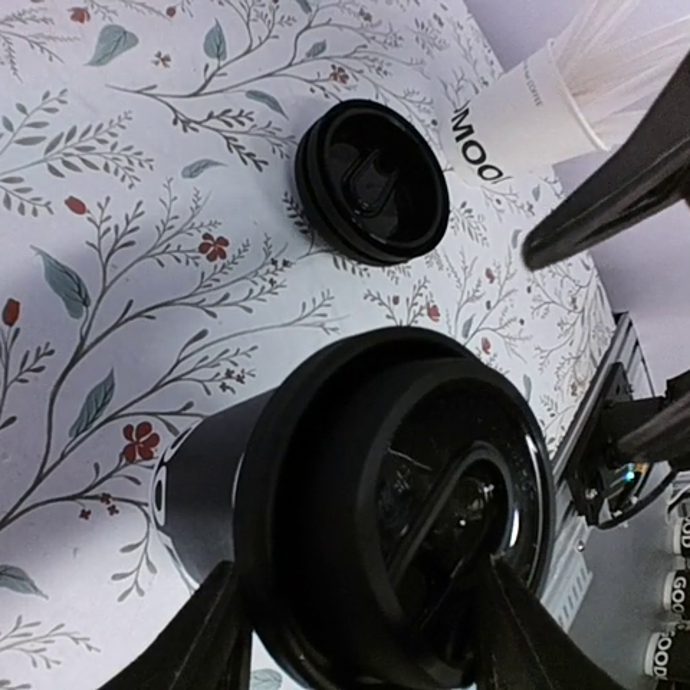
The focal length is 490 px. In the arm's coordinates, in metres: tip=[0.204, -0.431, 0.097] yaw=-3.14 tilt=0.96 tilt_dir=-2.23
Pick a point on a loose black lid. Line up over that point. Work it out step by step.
Loose black lid: at (371, 180)
Where the gripper would land: (361, 586)
Error right in the image ~ 0.084 m
Error up in the image ~ 0.173 m
Image right, in the arm's axes = (cos(yaw), sin(yaw)) = (cos(-3.14), sin(-3.14)) = (-1.000, -0.002)
Image up, in the arm's axes = (-sin(yaw), cos(yaw)) = (0.002, -1.000)
Move = error right * image right + error up * image up = 0.084 * (-1.000, -0.002) + 0.173 * (0.002, -1.000) = (-0.084, -0.173) m
New position = tip + move = (0.204, -0.431) + (-0.084, -0.173) = (0.120, -0.604) m
Distance to move = sqrt((-0.084)**2 + (-0.173)**2) = 0.192 m
Lined up already (within 0.02 m)? 0.192 >= 0.02, so no
